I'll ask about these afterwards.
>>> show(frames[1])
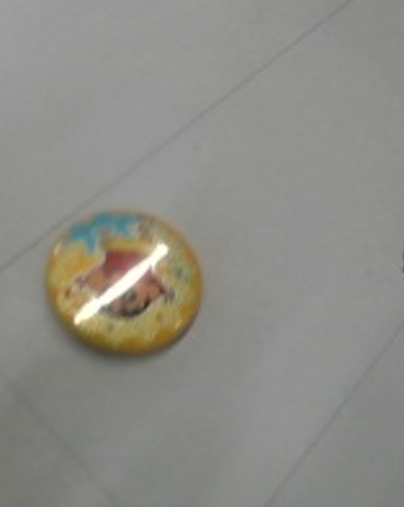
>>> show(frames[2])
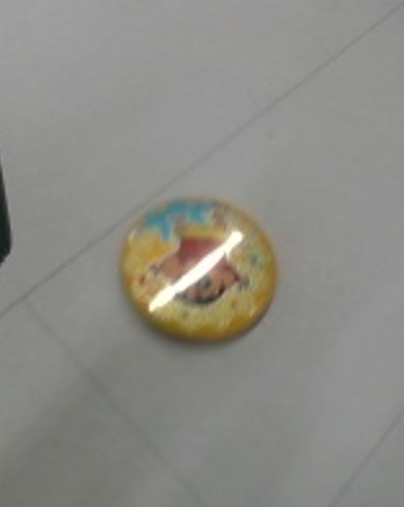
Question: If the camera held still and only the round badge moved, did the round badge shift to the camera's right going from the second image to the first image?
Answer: no

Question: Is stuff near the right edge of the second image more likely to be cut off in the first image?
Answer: no

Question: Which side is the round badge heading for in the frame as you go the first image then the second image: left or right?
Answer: right

